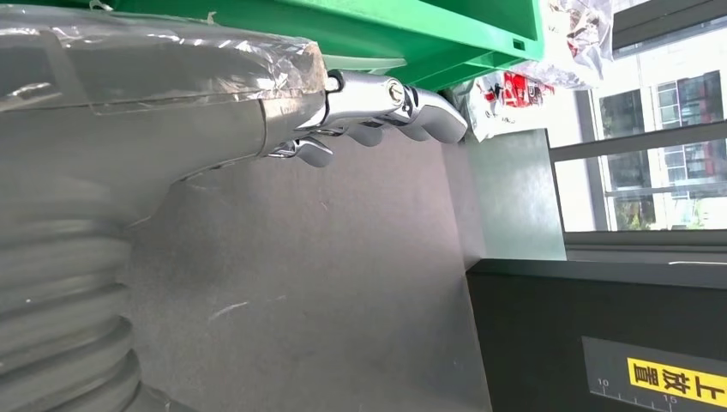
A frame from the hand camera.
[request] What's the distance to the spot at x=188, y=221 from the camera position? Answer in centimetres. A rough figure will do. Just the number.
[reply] 18
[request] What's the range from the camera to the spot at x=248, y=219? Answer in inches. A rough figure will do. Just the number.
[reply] 8
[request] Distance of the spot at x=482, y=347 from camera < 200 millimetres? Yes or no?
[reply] no
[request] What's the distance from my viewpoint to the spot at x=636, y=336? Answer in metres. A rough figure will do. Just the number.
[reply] 0.26
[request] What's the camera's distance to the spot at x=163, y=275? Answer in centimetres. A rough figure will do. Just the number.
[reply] 17
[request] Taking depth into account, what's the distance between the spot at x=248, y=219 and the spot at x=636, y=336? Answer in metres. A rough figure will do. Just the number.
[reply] 0.28
